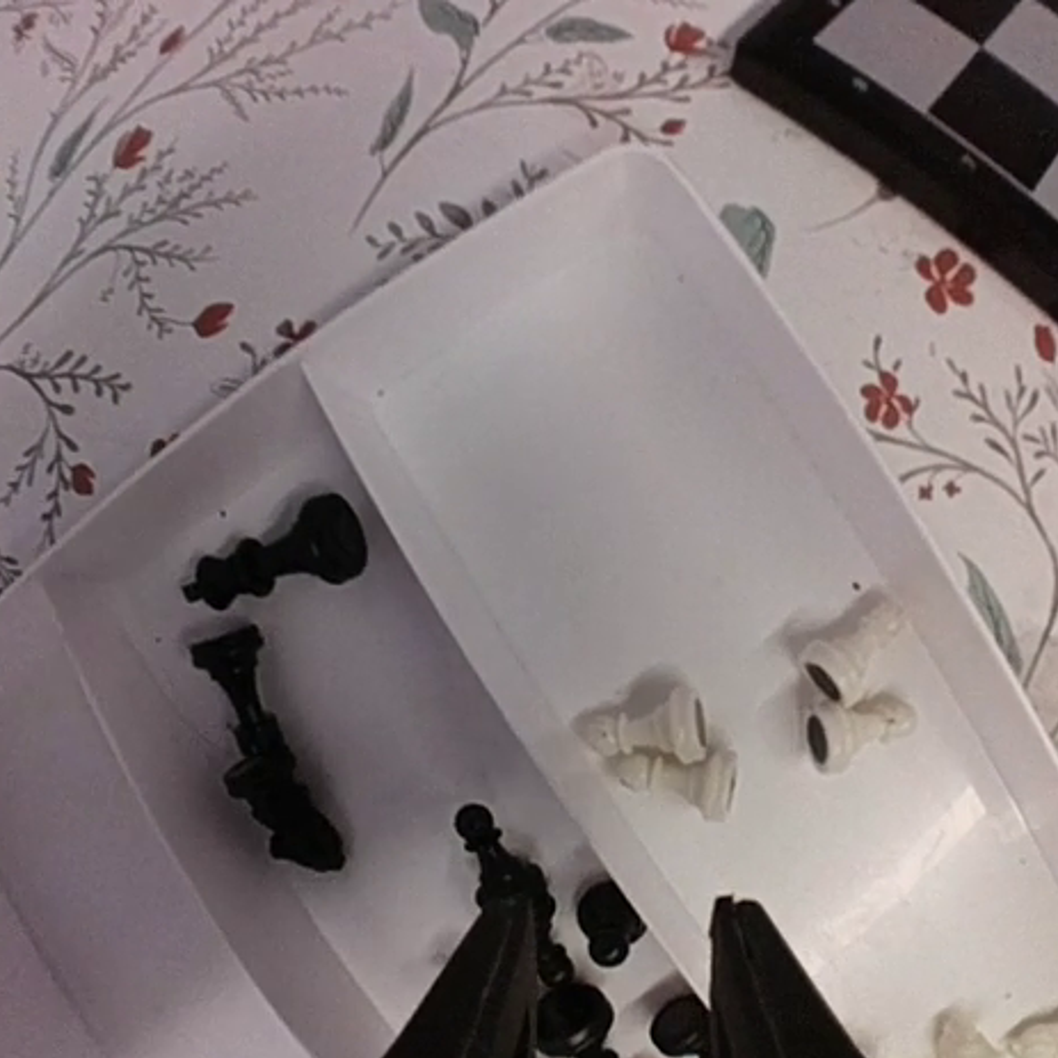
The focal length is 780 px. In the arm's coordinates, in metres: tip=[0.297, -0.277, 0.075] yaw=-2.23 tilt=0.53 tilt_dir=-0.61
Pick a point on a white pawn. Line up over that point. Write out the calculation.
White pawn: pixel (670, 730)
Where the gripper would land: (634, 805)
Error right in the image ≈ 0.008 m
Error up in the image ≈ 0.018 m
Image right, in the arm's axes = (cos(yaw), sin(yaw)) = (cos(-2.23), sin(-2.23)) = (-0.612, -0.790)
Image up, in the arm's axes = (-sin(yaw), cos(yaw)) = (0.790, -0.612)
Move = error right × image right + error up × image up = 0.008 × (-0.612, -0.790) + 0.018 × (0.790, -0.612) = (0.009, -0.017) m
New position = tip + move = (0.297, -0.277) + (0.009, -0.017) = (0.306, -0.294) m
Distance to move = √(0.009² + (-0.017)²) = 0.019 m
Lined up to begin with (within 0.02 m)? 0.019 < 0.02, so yes
